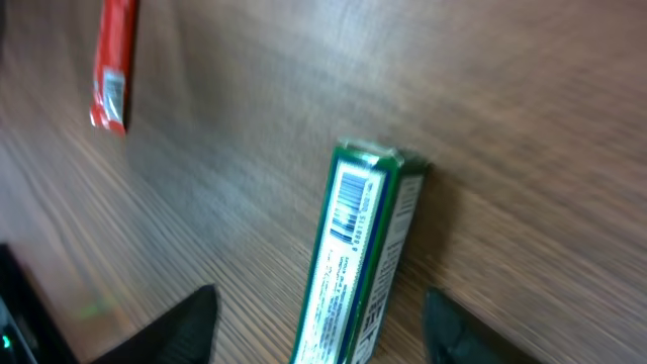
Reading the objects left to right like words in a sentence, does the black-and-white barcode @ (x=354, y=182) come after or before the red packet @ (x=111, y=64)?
after

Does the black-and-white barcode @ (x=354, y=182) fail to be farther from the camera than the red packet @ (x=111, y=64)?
yes

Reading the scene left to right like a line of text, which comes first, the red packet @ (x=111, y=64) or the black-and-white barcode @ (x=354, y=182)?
the red packet

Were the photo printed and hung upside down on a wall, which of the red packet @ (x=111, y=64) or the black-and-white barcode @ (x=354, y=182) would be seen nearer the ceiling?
the black-and-white barcode

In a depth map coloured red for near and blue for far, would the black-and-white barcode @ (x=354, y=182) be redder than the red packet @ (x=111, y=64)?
yes

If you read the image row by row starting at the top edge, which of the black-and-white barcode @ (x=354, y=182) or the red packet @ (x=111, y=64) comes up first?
the red packet

